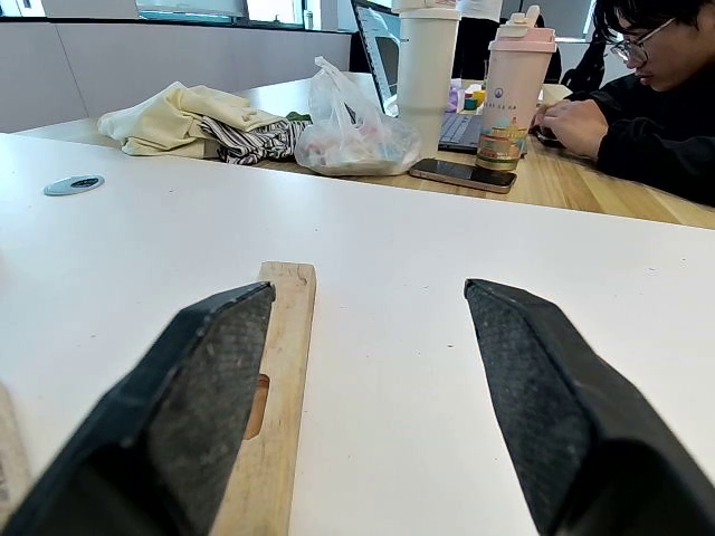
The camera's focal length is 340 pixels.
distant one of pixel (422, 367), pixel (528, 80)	pixel (528, 80)
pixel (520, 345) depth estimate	7 centimetres
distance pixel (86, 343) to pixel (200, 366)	19 centimetres
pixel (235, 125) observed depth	52 centimetres
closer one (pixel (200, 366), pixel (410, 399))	pixel (200, 366)
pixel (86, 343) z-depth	19 centimetres
